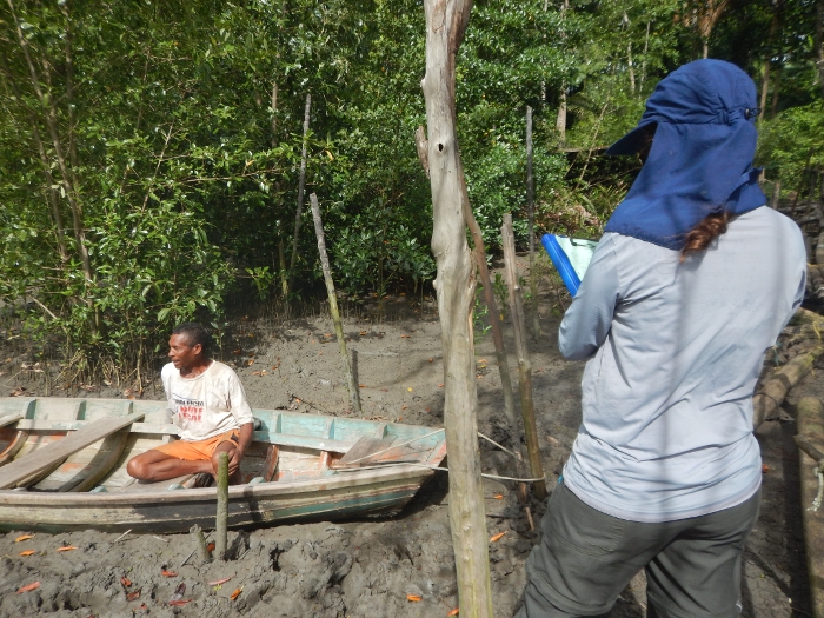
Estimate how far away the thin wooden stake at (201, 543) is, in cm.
336.3
